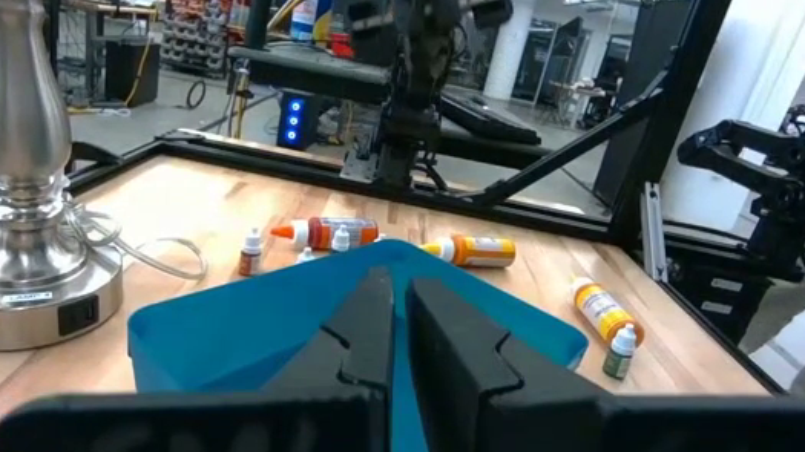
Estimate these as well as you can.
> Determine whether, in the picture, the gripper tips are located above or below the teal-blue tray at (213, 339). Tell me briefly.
In the picture, the gripper tips are above the teal-blue tray at (213, 339).
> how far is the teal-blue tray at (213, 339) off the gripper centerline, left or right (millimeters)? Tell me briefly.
Something like 109 mm to the left.
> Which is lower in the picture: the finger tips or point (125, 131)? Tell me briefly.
The finger tips are lower in the picture.
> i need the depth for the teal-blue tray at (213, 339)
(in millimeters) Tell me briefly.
That's 334 mm.
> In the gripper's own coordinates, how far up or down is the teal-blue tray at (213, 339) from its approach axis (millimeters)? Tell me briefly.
The gripper should go 144 mm down.
